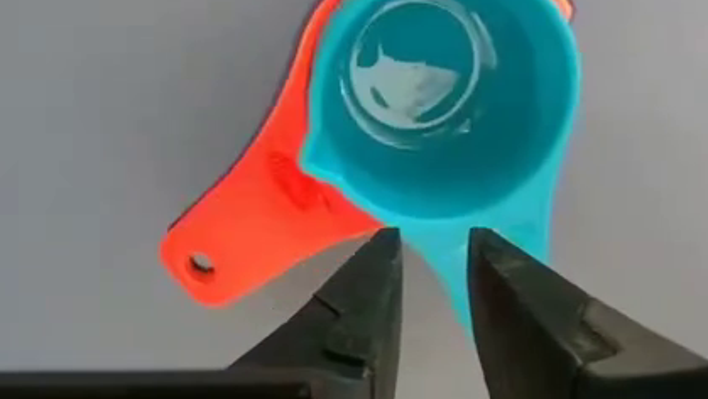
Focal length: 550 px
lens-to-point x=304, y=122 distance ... 16 centimeters
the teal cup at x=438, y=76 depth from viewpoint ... 19 centimeters
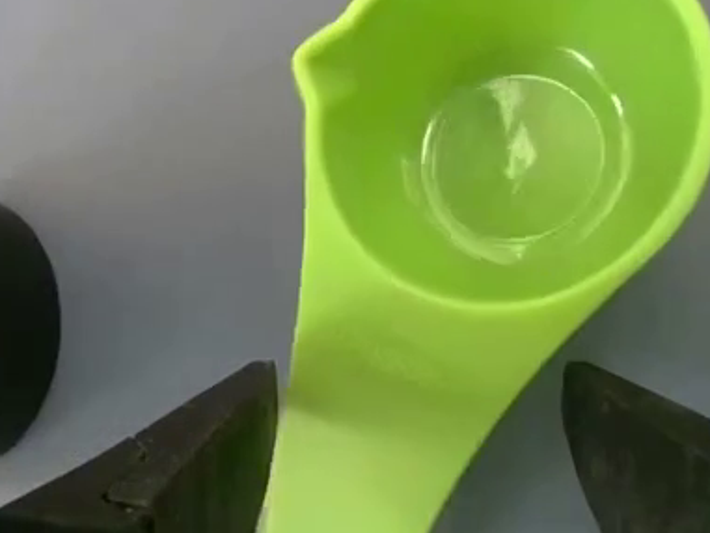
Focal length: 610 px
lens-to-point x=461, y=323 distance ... 10 centimeters
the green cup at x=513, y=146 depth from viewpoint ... 12 centimeters
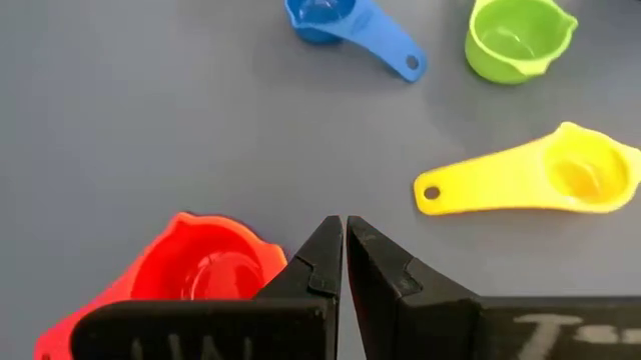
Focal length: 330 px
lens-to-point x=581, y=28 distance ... 26 centimeters
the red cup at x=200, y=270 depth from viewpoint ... 20 centimeters
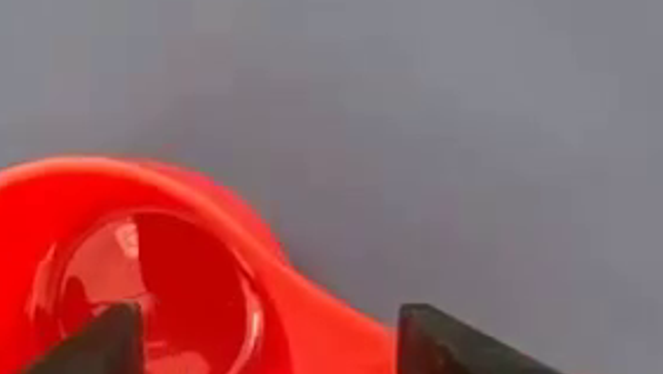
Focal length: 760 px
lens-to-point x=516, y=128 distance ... 16 centimeters
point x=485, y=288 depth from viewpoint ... 17 centimeters
